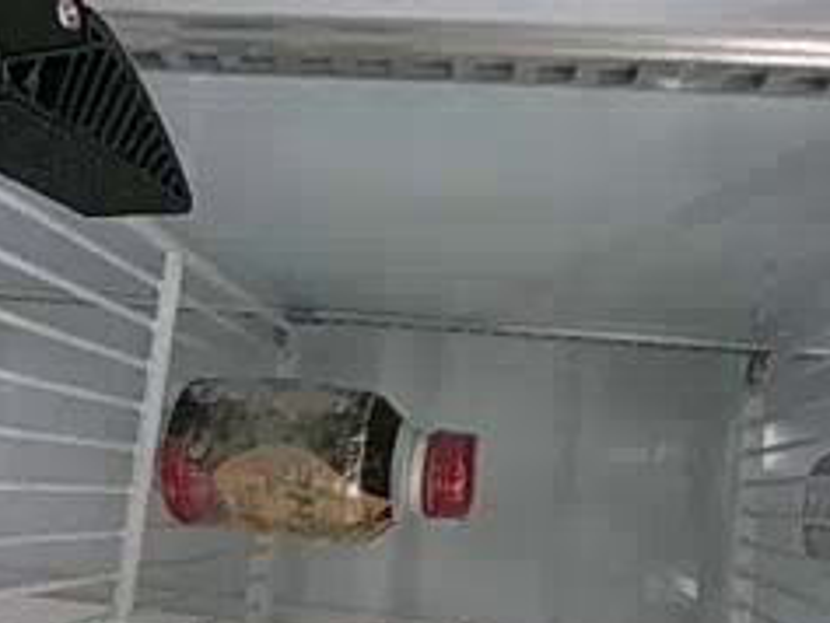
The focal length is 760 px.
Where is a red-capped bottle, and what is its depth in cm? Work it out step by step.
Pixel: (292, 456)
Edges: (163, 443), (473, 478)
Span in pixels = sqrt((473 - 163)**2 + (478 - 443)**2) = 312 px
Real span ~ 12.7 cm
Distance from the camera = focal length * real span / span in pixels = 760 * 12.7 / 312 = 30.9 cm
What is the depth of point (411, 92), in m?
0.189
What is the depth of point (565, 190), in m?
0.244
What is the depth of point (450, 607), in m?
0.470
